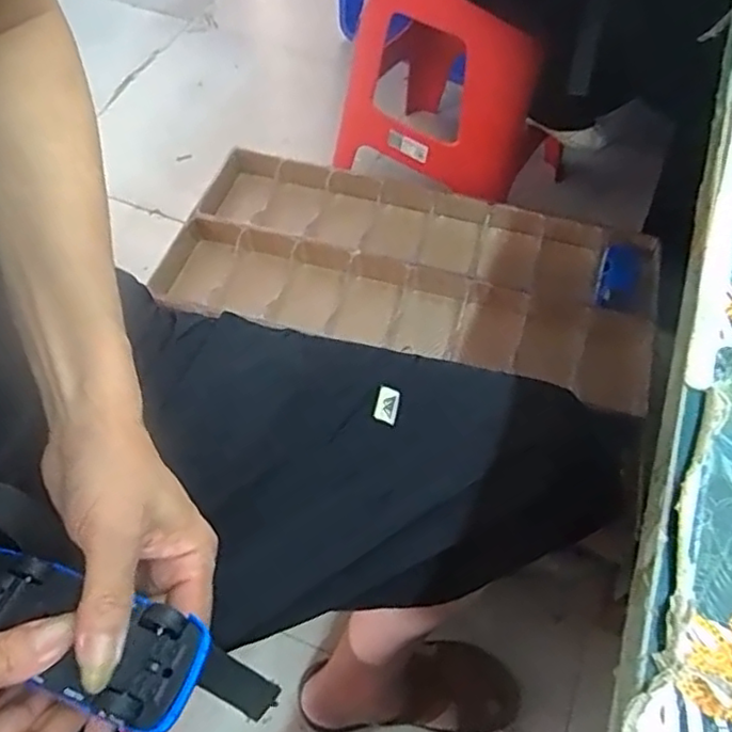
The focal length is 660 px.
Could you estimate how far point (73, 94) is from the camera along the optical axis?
37.2 centimetres

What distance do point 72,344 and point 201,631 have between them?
16.1 cm

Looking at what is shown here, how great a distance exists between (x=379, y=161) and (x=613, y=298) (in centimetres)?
63.6

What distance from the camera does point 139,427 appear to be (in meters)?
0.347

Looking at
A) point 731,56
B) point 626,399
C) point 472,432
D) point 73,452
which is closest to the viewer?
point 73,452

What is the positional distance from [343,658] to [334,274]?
19.64 inches

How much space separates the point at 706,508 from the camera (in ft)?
0.696

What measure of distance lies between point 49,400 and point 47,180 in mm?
117

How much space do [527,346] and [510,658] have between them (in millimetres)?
418

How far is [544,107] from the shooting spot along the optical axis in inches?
40.82

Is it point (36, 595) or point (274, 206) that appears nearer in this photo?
point (36, 595)

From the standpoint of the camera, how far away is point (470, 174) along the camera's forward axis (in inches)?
42.04

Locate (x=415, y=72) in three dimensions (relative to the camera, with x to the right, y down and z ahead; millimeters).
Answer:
(112, -663, 1490)

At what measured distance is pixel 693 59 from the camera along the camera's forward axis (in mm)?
776

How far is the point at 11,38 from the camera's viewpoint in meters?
0.346

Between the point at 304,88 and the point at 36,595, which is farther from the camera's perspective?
the point at 304,88

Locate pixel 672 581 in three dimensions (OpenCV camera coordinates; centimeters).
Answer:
(9.2, 6.4, 19.8)

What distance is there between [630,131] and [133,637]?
1371 millimetres

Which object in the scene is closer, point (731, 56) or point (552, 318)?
point (731, 56)

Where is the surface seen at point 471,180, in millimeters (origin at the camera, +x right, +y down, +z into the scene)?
(170, -300, 1071)

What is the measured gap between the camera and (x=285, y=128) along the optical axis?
207.1 cm

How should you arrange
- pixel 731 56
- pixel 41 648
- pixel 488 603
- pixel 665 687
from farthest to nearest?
pixel 488 603 → pixel 731 56 → pixel 41 648 → pixel 665 687

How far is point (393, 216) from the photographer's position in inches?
39.92
